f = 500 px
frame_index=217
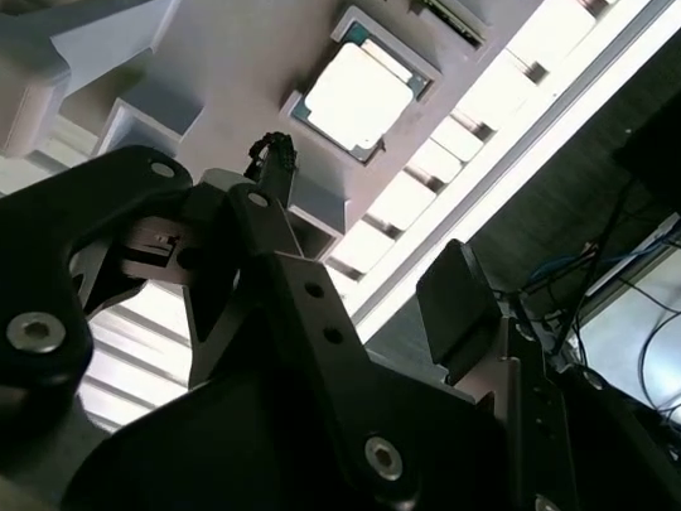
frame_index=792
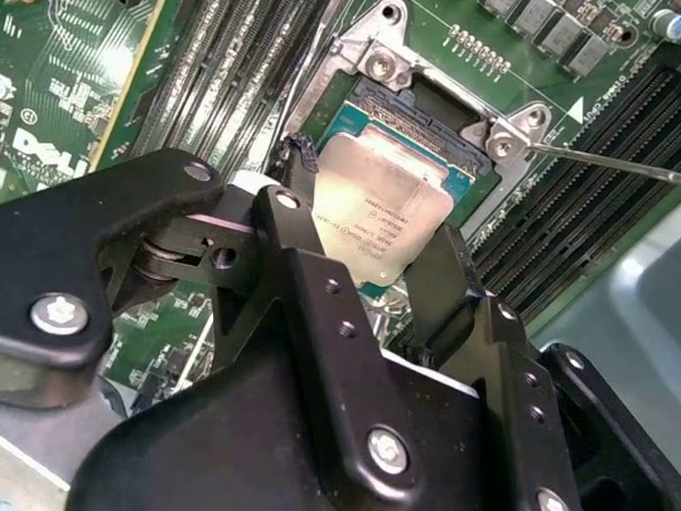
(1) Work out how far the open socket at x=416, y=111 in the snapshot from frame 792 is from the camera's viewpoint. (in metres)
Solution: Roughly 0.156 m.
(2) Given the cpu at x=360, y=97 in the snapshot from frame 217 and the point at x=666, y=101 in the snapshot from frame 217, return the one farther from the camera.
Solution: It's the point at x=666, y=101 in the snapshot from frame 217.
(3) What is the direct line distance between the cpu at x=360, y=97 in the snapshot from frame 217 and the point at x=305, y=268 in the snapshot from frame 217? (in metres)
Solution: Best guess: 0.168 m.
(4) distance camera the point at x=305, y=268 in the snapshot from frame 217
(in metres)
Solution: That's 0.096 m.
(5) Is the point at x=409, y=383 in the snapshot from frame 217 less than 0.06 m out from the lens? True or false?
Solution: False.
